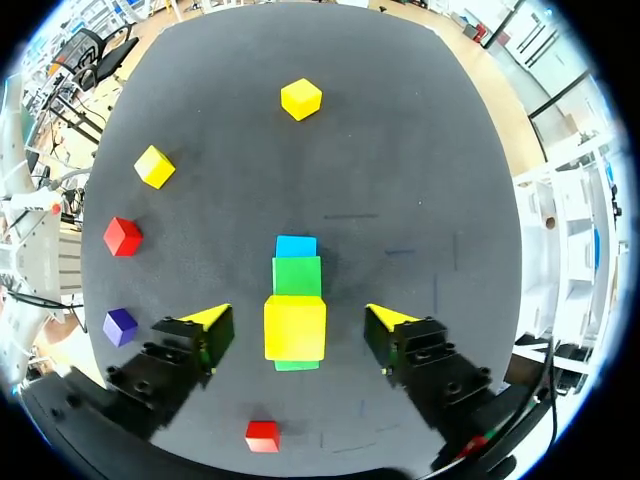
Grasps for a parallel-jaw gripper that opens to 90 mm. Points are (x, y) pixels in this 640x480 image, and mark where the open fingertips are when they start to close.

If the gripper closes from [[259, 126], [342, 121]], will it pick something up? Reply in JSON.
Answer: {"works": false, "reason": "slips"}

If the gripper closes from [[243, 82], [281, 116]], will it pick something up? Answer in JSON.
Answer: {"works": false, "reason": "misses"}

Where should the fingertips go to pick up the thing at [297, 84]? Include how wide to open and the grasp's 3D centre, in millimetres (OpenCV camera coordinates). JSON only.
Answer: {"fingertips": [[261, 104], [340, 103]], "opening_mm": 86, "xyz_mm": [-6, -140, 196]}

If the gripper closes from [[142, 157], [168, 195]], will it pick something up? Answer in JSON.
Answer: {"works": true}

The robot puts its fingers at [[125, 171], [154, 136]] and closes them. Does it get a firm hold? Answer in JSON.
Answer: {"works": false, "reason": "misses"}

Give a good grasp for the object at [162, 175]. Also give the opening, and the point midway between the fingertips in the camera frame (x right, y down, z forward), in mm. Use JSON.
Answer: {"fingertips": [[142, 188], [176, 151]], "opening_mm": 56, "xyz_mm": [-161, -69, 181]}

